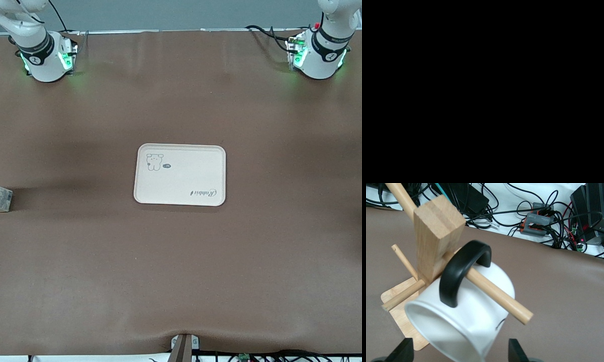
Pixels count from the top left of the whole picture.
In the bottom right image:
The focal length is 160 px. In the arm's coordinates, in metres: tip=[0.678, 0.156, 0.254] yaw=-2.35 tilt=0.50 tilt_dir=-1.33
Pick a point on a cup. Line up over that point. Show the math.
Cup: at (465, 322)
Spot straight below the gripper: (453, 346)
Error right in the picture: about -0.003 m
Error up in the picture: about 0.021 m
Picture right, in the arm's axes = (cos(yaw), sin(yaw)) = (cos(-2.35), sin(-2.35)) = (-0.703, -0.711)
Picture up, in the arm's axes = (-sin(yaw), cos(yaw)) = (0.711, -0.703)
Move = error right * picture right + error up * picture up = -0.003 * (-0.703, -0.711) + 0.021 * (0.711, -0.703) = (0.017, -0.013) m
Target = tip + move = (0.678, 0.156) + (0.017, -0.013) = (0.695, 0.143) m
Distance to move = sqrt(0.017^2 + (-0.013)^2) = 0.021 m
Lined up already (within 0.02 m)? 0.021 >= 0.02, so no
